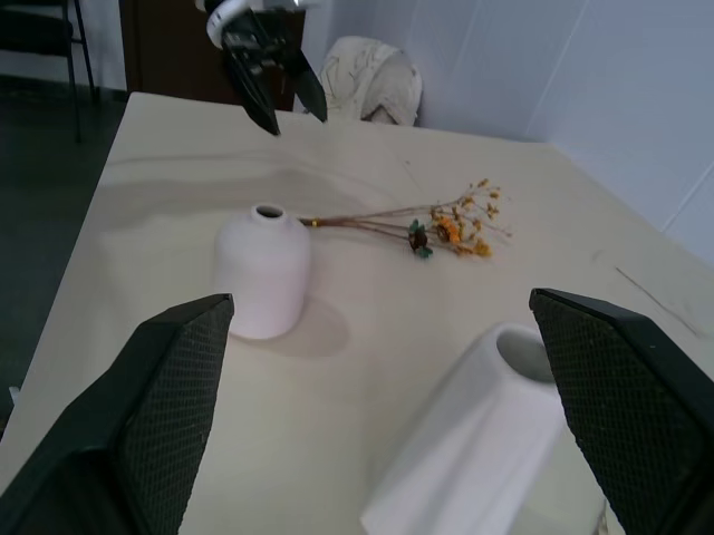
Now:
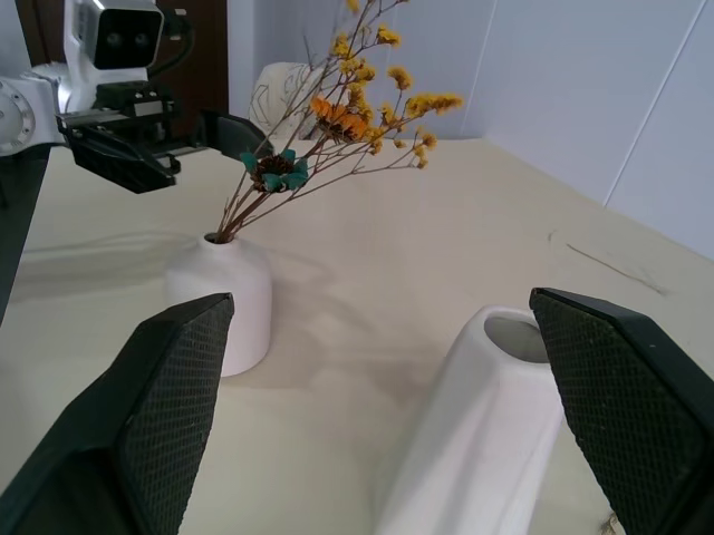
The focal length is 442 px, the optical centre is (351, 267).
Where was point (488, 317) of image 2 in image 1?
[502, 332]
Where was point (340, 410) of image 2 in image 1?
[355, 390]
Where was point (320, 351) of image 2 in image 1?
[346, 332]
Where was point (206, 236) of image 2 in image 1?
[259, 208]
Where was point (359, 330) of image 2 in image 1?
[386, 318]
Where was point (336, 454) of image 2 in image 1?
[344, 429]
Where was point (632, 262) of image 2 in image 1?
[678, 296]
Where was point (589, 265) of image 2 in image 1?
[631, 292]
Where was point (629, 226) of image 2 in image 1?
[685, 258]
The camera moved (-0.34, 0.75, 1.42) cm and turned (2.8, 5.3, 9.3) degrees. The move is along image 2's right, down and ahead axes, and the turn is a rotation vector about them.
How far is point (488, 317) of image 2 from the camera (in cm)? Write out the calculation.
In image 1: (502, 332)
Lens distortion: small
Without the rotation = (502, 332) rotated by (-2.8, -5.3, -9.3) degrees = (469, 330)
Shift in x = 469 − 488 = -19 px
Pixels from centre = 469 − 351 = 118 px
Depth = (focal length × move right − pixels from centre × move ahead) / shift = (442 × (-0.34) − 118 × 1.42) / (-19) = (-150.28 − 167.56) / (-19) = -317.84 / (-19) = 16.7 cm
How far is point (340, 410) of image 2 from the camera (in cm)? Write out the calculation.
In image 1: (355, 390)
Lens distortion: small
Without the rotation = (355, 390) rotated by (-2.8, -5.3, -9.3) degrees = (336, 415)
Shift in y = 415 − 410 = 5 px, too small to triangulate
Depth by eye ≈ 29.0 cm
